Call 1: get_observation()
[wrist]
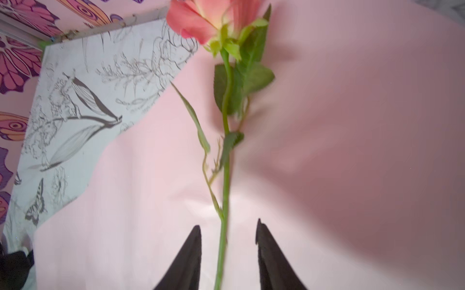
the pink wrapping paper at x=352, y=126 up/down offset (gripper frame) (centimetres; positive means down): -4.6
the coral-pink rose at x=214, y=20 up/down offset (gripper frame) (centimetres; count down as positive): -10.9
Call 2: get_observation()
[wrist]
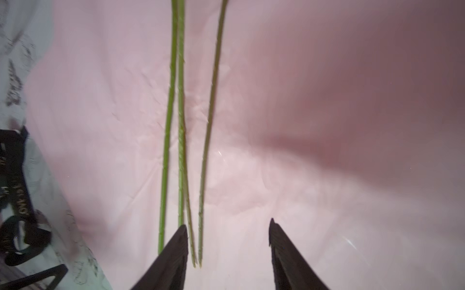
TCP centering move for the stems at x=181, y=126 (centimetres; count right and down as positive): [-4.9, -2.1]
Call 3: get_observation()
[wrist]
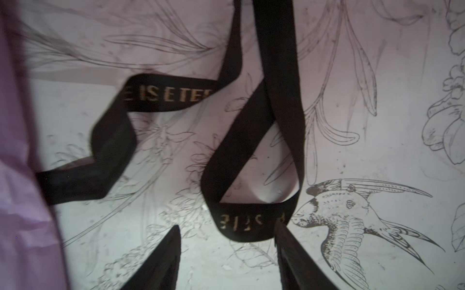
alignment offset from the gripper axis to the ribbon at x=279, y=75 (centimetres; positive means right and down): [3.9, -7.4]
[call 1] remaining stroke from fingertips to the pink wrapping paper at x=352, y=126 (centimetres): 4.2
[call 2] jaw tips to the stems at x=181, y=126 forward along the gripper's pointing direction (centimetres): 10.5
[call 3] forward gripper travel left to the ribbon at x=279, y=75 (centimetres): 6.4
